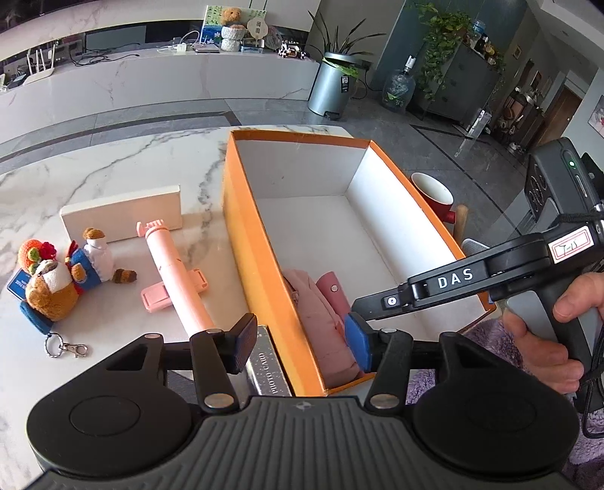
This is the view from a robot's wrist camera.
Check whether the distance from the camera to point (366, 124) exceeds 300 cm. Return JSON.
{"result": false}
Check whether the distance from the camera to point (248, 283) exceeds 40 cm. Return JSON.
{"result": false}
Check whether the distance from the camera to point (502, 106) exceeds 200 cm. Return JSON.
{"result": true}
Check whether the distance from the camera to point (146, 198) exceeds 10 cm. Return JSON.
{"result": true}
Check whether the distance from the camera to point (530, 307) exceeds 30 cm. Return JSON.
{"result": false}
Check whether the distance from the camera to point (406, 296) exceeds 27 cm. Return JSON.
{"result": false}
